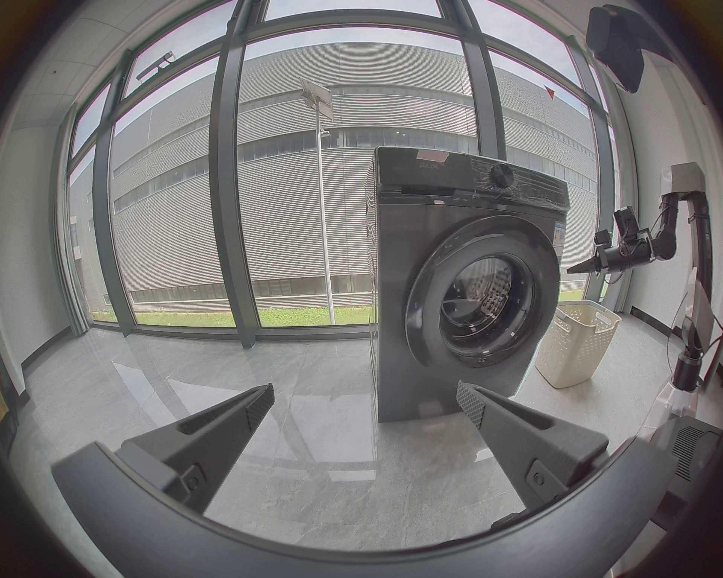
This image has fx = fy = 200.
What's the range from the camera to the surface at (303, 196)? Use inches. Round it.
The camera is 38 inches from the surface at (303, 196).
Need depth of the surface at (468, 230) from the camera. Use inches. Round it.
16 inches, roughly.
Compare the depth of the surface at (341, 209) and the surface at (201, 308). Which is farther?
I'd go with the surface at (201, 308).
